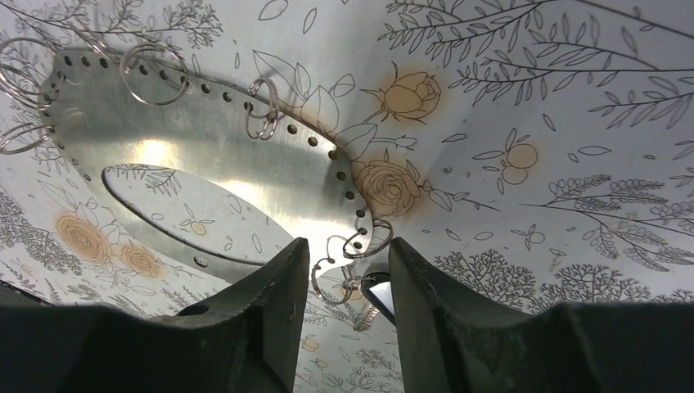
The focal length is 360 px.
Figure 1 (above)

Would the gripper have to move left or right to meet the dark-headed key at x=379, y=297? Right
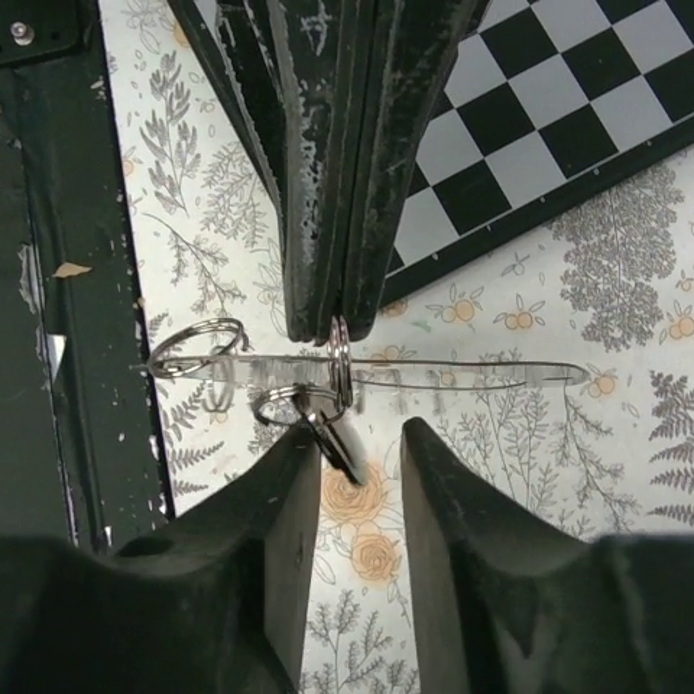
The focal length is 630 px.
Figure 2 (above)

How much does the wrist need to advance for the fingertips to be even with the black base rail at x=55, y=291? 20.4 cm
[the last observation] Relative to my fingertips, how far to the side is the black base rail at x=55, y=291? Left 19.6 cm
